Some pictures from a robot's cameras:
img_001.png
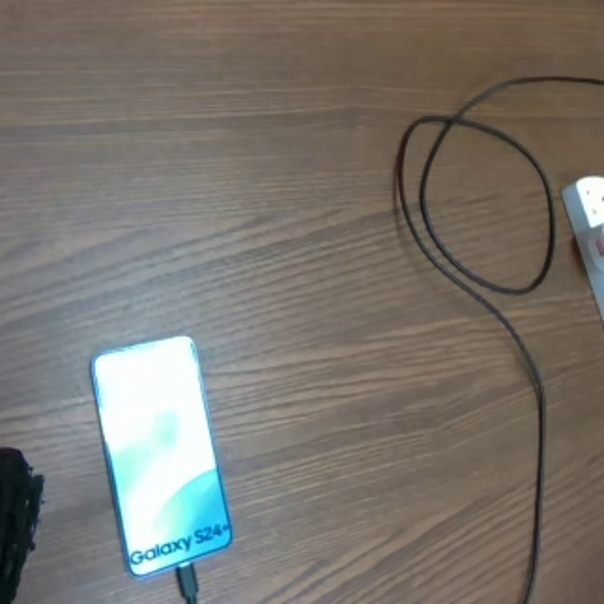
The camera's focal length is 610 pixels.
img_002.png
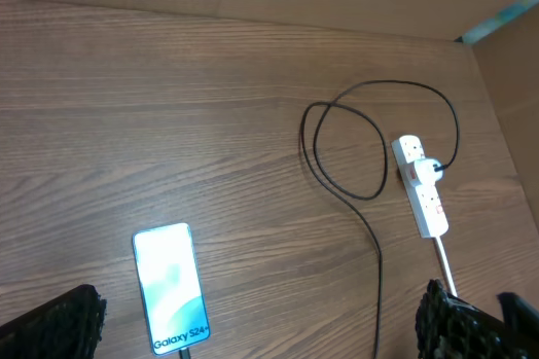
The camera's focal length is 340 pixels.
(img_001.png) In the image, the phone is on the left.
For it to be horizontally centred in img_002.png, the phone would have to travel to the right.
